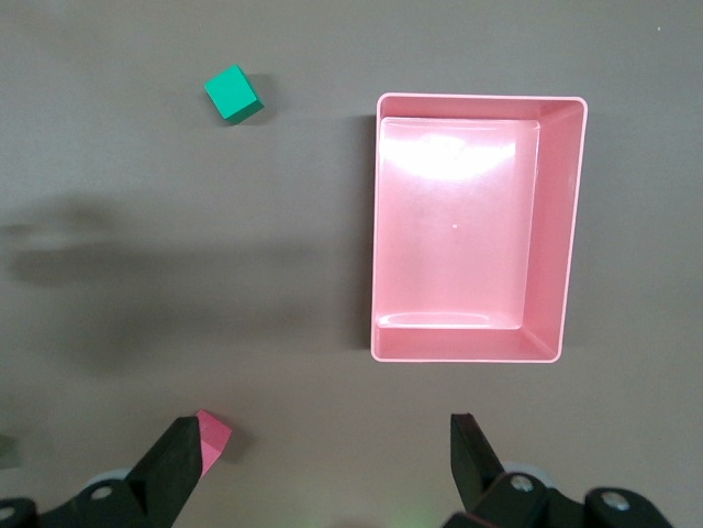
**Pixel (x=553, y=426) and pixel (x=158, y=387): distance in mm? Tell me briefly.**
Best guess: 619mm.

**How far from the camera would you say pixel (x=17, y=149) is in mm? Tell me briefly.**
The camera is 578mm from pixel (x=17, y=149).

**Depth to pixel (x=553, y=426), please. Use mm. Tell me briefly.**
About 667mm.

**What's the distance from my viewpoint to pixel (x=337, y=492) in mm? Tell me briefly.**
Pixel (x=337, y=492) sits about 689mm away.

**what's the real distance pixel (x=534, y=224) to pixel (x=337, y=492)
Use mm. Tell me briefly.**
About 519mm apart.

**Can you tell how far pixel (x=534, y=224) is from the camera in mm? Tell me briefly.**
Its depth is about 600mm.

